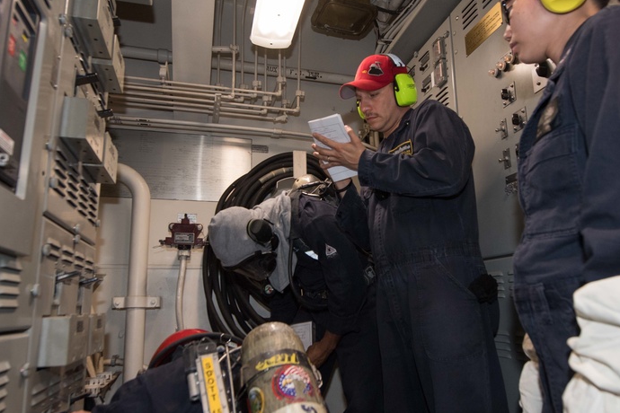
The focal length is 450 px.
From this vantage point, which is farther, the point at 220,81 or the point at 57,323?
the point at 220,81

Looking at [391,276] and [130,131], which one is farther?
[130,131]

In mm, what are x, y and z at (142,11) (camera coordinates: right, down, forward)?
(-1444, -1683, 3959)

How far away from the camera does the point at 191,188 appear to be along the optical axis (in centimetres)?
389

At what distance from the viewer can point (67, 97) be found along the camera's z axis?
1.75 metres

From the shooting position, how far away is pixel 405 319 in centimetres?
204

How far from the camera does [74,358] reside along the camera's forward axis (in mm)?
1635

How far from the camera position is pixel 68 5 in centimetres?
181

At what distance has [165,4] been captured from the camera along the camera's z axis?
13.1ft

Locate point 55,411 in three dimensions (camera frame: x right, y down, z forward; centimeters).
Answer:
(-94, 76, 166)

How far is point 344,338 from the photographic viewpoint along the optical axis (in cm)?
297

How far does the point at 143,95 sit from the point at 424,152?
263cm

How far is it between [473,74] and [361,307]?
1.57 metres

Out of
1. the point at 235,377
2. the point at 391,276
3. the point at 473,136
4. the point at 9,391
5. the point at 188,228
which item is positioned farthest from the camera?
the point at 188,228

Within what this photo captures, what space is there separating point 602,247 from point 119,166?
3.21 metres

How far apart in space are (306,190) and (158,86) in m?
1.67

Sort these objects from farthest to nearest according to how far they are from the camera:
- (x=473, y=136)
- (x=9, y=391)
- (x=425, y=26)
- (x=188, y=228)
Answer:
(x=188, y=228) > (x=425, y=26) > (x=473, y=136) > (x=9, y=391)

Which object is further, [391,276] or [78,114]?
[391,276]

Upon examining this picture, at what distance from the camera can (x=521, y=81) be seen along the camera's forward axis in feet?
7.05

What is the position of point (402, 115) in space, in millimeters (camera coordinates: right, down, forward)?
(534, -525, 2599)

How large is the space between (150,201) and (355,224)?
178 cm

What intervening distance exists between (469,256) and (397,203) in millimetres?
407

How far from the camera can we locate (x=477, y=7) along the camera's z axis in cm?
258
